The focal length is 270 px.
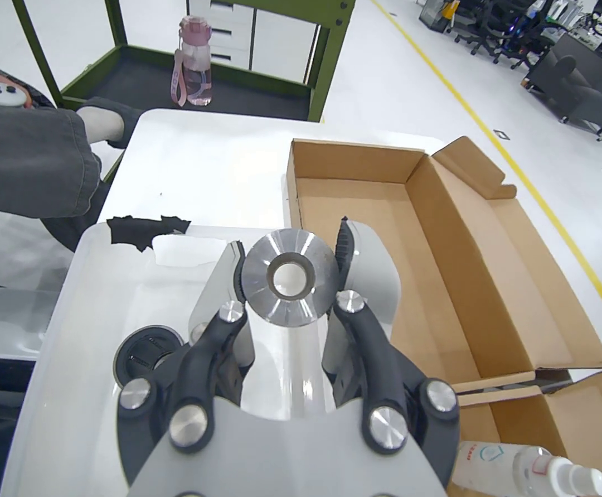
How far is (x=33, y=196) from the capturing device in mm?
344

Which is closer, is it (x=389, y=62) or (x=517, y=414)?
(x=517, y=414)

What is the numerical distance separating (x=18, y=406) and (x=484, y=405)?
77.5 cm

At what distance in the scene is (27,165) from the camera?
33.6 centimetres

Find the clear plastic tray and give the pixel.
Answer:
(53,361)

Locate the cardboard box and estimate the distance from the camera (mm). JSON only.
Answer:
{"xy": [454, 271], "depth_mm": 345}

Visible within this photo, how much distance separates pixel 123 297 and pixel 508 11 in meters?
4.684

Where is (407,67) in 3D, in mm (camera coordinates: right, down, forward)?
(988, -1692, 2388)

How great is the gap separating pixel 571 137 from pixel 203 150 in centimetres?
362.7

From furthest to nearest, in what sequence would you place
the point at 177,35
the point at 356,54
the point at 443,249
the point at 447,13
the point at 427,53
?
1. the point at 447,13
2. the point at 427,53
3. the point at 356,54
4. the point at 177,35
5. the point at 443,249

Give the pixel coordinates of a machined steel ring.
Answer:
(257, 277)

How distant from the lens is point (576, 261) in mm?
1401

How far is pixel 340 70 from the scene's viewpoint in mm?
2076

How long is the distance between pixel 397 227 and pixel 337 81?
6.512 ft

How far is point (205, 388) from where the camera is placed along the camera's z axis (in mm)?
66

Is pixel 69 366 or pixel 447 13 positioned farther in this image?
pixel 447 13

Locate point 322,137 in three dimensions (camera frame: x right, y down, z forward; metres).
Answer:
(0.038, -0.206, 0.489)

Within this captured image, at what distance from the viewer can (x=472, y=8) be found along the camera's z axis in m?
3.218

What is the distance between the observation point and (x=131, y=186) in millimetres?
364

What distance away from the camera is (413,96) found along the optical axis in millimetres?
2071
